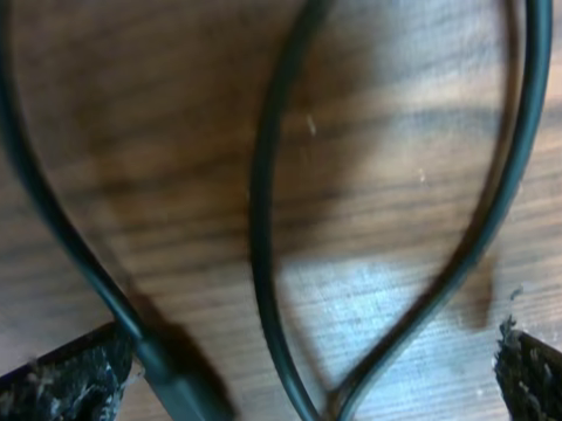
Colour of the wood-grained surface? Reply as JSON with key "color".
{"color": "brown"}
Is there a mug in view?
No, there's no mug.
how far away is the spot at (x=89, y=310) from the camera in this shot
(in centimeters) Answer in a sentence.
The estimated depth of the spot at (x=89, y=310) from the camera is 9.7 centimetres.
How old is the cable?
I can't tell the cable's age from a photo.
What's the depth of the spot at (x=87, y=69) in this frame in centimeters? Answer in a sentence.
The spot at (x=87, y=69) appears at a camera distance of 7.3 centimetres.
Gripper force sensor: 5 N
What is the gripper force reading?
The gripper force sensor reads 5 N.
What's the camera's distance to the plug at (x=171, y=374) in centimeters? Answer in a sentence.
The range from the camera to the plug at (x=171, y=374) is 10.1 centimetres.
